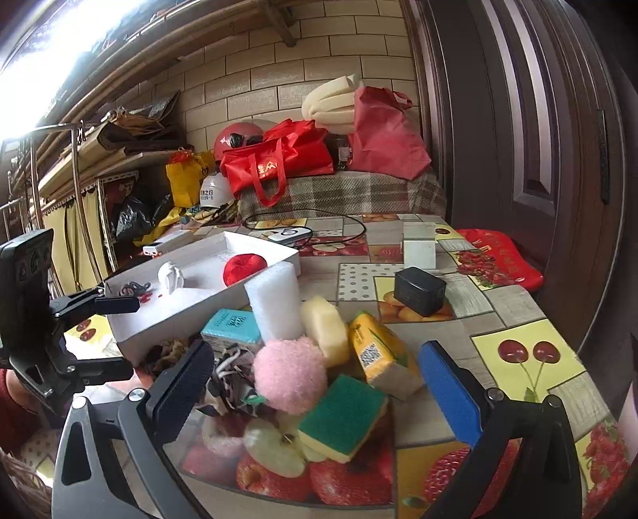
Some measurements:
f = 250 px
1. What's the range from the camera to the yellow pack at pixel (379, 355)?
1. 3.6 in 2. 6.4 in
2. 6.4 in
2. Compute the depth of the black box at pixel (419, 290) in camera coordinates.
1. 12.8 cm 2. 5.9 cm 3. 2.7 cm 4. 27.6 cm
4. 27.6 cm
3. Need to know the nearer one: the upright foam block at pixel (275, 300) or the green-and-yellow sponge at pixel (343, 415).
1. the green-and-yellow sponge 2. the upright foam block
1. the green-and-yellow sponge
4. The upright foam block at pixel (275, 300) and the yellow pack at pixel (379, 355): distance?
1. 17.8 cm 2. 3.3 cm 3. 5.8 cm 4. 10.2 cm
4. 10.2 cm
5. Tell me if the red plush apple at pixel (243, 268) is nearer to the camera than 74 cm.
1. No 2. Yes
2. Yes
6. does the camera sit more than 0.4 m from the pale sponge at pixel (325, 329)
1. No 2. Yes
1. No
